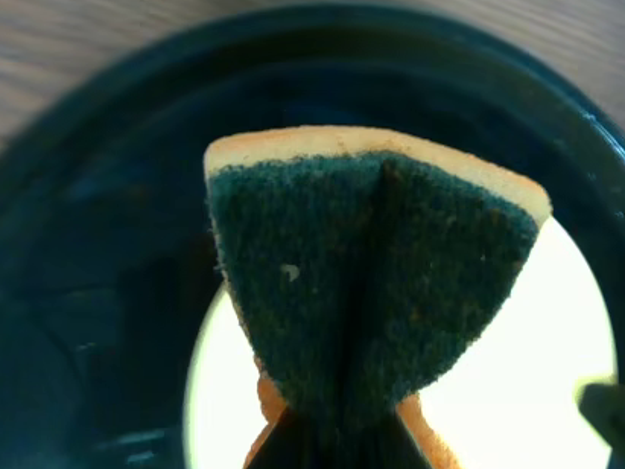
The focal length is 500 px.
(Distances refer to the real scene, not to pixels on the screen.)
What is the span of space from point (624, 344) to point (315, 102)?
20.2 centimetres

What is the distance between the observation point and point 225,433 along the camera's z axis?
0.189 m

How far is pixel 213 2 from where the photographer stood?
20.6 centimetres

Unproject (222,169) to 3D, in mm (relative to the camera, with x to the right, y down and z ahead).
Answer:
(-13, -9, 72)

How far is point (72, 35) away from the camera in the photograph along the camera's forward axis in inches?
7.45

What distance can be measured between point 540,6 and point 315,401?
0.261 metres

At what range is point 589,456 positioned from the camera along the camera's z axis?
0.234m

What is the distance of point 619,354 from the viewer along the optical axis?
0.811 ft

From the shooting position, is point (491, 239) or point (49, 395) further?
point (49, 395)

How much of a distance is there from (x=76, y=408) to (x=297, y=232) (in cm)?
14.4

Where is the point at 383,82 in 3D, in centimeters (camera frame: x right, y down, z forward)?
(3.2, -6.7, 21.7)

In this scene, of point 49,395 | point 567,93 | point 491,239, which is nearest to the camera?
point 491,239

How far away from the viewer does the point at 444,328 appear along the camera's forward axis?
73 millimetres

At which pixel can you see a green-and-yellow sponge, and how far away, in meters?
(373, 285), 0.076 meters

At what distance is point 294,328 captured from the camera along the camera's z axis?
7.5 cm

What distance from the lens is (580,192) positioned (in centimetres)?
24.6

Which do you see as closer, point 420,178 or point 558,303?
point 420,178

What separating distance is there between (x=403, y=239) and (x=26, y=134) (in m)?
0.143
